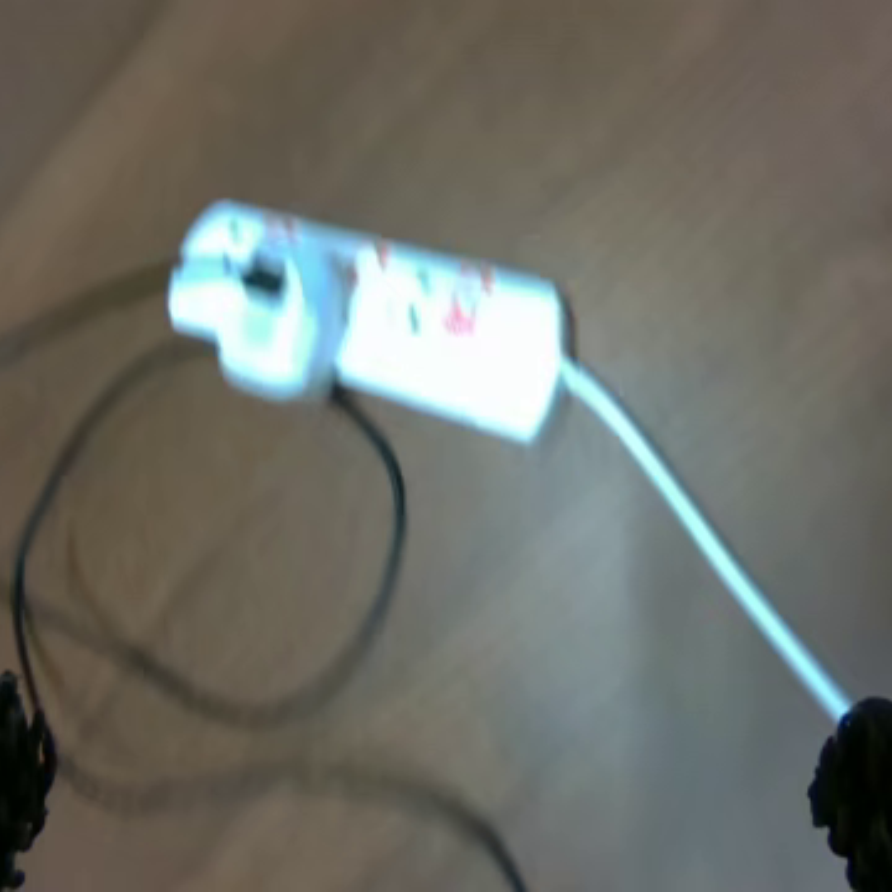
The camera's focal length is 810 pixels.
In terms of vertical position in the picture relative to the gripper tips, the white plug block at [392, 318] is further up.
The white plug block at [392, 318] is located 11.5 inches from the end effector's fingertips.
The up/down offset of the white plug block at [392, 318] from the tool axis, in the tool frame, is 1.2 inches down.
